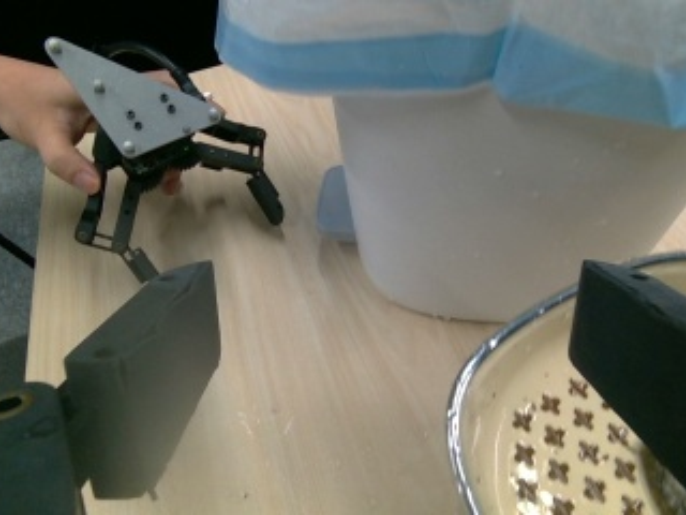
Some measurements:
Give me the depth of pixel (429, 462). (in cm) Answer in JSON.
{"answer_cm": 25.2}
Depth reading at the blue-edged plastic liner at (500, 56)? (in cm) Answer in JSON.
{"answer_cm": 14.3}
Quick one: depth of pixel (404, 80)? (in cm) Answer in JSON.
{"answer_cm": 15.4}
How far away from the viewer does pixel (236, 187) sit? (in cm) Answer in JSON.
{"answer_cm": 40.0}
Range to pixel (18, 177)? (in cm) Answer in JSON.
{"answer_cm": 152.6}
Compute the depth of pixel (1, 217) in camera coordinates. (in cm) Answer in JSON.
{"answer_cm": 141.7}
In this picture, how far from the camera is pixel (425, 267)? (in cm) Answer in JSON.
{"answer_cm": 26.3}
